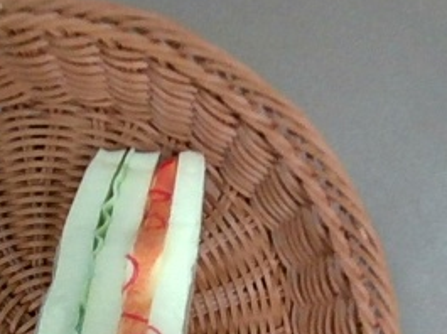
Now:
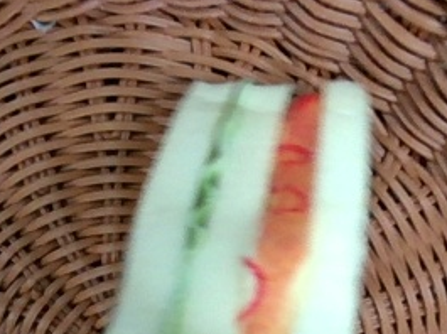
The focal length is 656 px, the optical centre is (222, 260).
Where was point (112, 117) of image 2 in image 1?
[39, 170]
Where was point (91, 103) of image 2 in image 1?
[26, 161]
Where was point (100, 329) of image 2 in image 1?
[31, 311]
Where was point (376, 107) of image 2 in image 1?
[214, 164]
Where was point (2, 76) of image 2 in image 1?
out of view
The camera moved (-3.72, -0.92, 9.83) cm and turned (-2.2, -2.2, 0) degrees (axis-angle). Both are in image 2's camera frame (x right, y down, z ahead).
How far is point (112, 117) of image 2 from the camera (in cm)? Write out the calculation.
Match in image 1: (39, 170)
Lens distortion: small
Without the rotation = (39, 170) rotated by (2.2, 2.2, 0) degrees = (65, 145)
Shift in x = 65 − 112 = -47 px
Pixels from centre = 65 − 222 = -157 px
Depth = (focal length × move right − pixels from centre × move ahead) ÷ shift = (656 × (-3.72) − (-157) × 9.83) ÷ (-47) = (-2440.32 − (-1543.31)) ÷ (-47) = -897.01 ÷ (-47) = 19.1 cm
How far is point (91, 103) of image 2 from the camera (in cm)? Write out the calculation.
Match in image 1: (26, 161)
Lens distortion: small
Without the rotation = (26, 161) rotated by (2.2, 2.2, 0) degrees = (52, 136)
Shift in x = 52 − 91 = -39 px
Pixels from centre = 52 − 222 = -170 px
Depth = (focal length × move right − pixels from centre × move ahead) ÷ shift = (656 × (-3.72) − (-170) × 9.83) ÷ (-39) = (-2440.32 − (-1671.1)) ÷ (-39) = -769.22 ÷ (-39) = 19.7 cm
